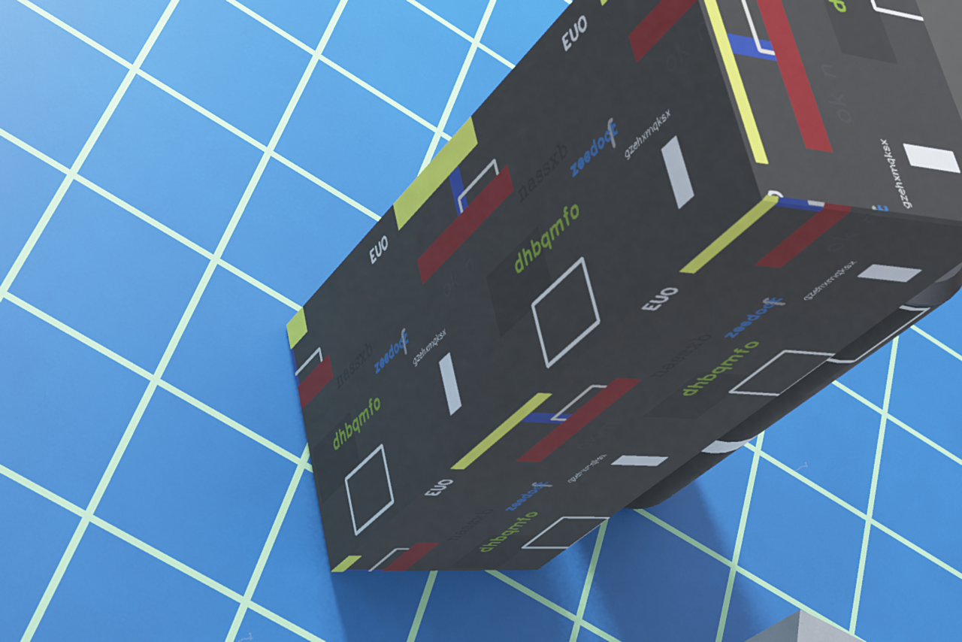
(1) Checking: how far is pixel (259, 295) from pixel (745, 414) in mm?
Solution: 148 mm.
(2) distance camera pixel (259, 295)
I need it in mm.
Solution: 514 mm.
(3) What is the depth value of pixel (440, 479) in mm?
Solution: 439 mm.
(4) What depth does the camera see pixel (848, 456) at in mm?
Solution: 605 mm.
